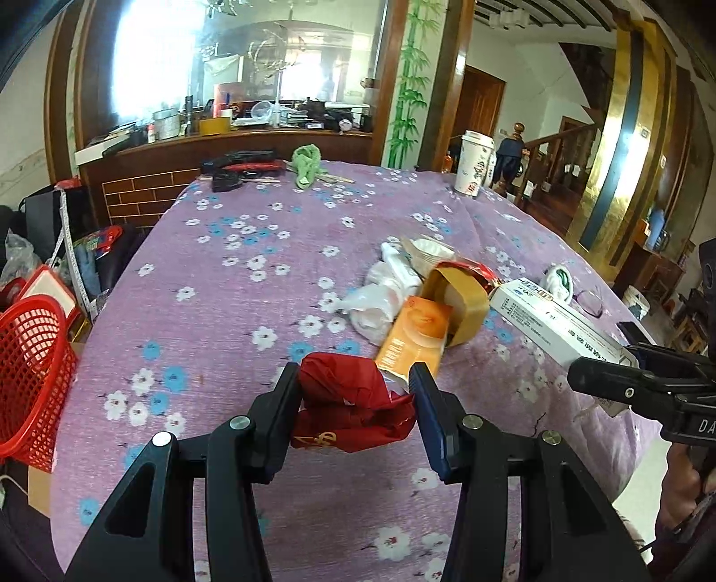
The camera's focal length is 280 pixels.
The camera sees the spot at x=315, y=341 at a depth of 243 millimetres.
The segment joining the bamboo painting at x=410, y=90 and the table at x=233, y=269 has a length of 1018 millimetres.
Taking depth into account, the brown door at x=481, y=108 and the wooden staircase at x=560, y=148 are 2127 millimetres apart.
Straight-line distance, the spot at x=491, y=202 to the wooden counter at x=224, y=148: 825 millimetres.
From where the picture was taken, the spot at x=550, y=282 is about 328 millimetres away.
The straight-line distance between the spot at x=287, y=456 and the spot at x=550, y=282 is 391 millimetres.
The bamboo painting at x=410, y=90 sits 844 millimetres from the camera.
